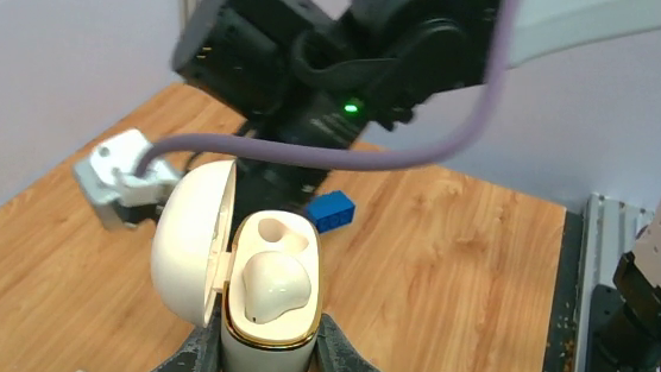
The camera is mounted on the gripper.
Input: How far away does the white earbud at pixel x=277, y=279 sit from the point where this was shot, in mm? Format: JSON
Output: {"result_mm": 111}
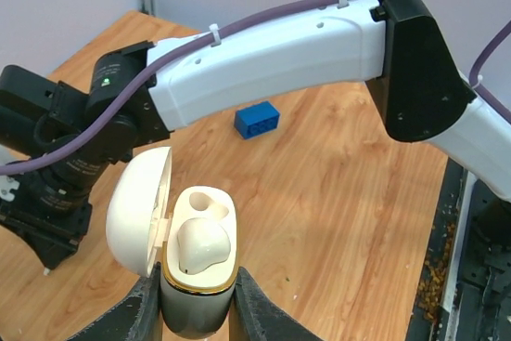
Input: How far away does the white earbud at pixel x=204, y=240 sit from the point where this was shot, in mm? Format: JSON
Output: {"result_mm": 110}
